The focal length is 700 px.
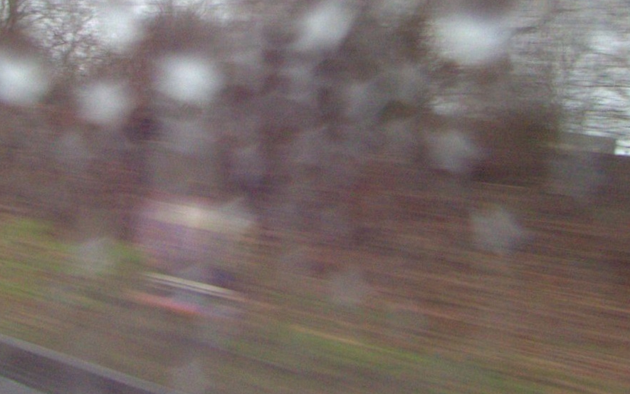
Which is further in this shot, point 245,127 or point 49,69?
point 49,69

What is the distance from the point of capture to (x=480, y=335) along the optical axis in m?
6.93

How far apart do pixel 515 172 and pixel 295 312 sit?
4.27m

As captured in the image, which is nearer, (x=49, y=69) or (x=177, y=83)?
(x=177, y=83)

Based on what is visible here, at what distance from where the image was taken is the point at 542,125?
31.8 ft

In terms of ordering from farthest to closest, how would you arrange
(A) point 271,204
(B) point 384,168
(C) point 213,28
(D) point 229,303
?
(C) point 213,28, (A) point 271,204, (B) point 384,168, (D) point 229,303

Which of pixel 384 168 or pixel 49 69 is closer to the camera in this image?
pixel 384 168

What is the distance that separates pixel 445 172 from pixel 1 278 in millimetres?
6042

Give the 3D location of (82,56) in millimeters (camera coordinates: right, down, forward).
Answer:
(-4294, -2505, 12472)

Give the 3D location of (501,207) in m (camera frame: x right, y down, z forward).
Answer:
(2.24, 0.12, 9.19)

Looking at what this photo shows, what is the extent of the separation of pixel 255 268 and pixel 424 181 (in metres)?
2.98

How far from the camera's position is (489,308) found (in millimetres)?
7419

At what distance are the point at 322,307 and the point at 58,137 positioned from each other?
7329 millimetres

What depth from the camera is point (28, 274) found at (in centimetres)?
744

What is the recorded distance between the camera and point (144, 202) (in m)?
10.00

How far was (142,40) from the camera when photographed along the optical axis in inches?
490

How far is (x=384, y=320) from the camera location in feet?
23.0

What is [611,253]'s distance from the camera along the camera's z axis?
317 inches

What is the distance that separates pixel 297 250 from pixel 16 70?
10.4 metres

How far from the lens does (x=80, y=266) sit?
785 centimetres

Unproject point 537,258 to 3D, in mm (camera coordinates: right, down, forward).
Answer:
(2392, 644, 8290)

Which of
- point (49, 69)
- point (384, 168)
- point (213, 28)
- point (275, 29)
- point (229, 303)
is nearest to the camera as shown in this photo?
point (229, 303)

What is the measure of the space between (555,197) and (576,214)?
1.62 ft
